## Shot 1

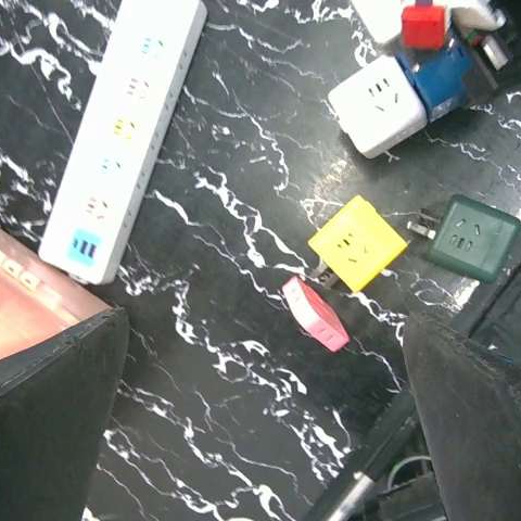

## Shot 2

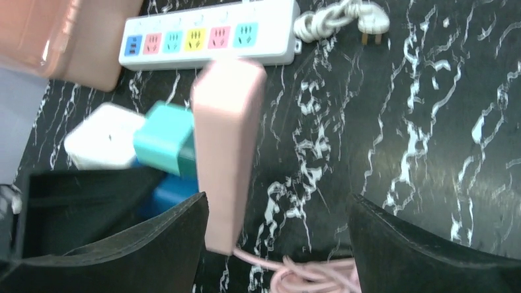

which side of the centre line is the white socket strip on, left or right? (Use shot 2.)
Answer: left
